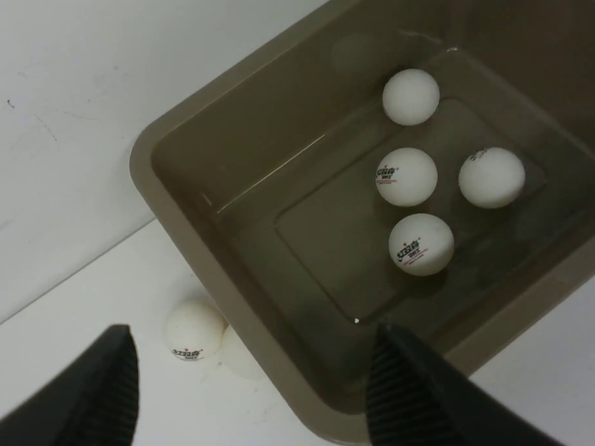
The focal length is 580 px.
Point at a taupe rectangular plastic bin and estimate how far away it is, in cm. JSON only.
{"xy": [255, 159], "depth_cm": 42.5}
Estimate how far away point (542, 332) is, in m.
0.364
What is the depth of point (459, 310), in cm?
37.5
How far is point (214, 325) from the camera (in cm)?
38.7
